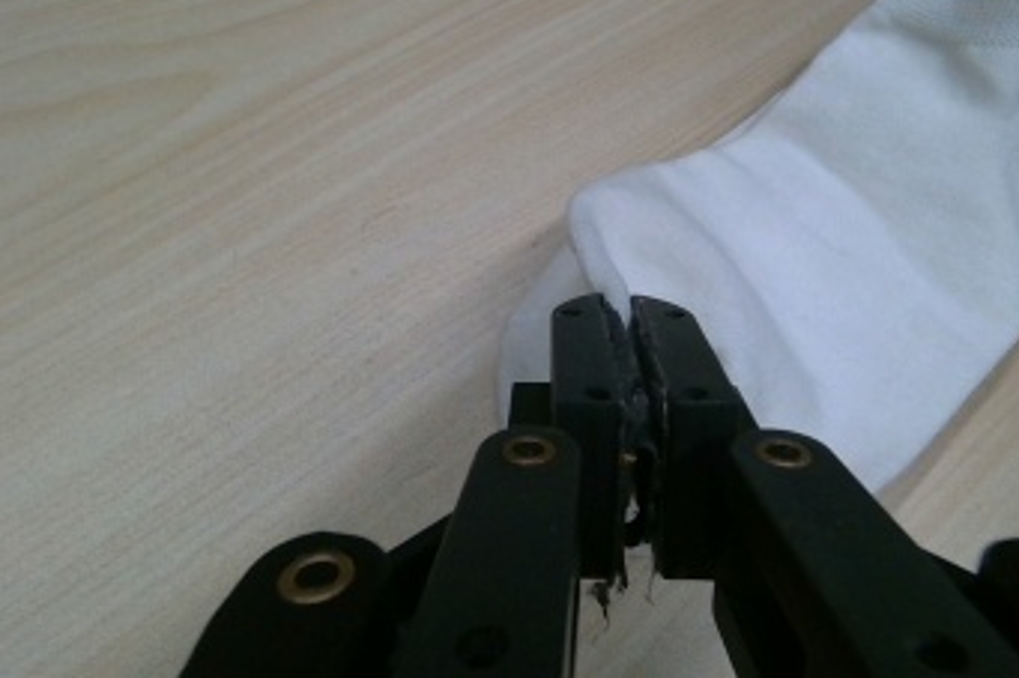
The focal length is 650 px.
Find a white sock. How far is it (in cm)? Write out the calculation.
Position in the image: (862, 237)
Endpoints: (773, 102), (971, 390)
Size in pixels = sqrt((971 - 773)^2 + (390 - 102)^2) = 349 px
Real size: about 8.9 cm
Depth = focal length * real size / size in pixels = 650 * 8.9 / 349 = 16.6 cm
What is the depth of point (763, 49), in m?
0.199
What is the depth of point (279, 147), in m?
0.155
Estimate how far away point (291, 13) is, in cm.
17.6
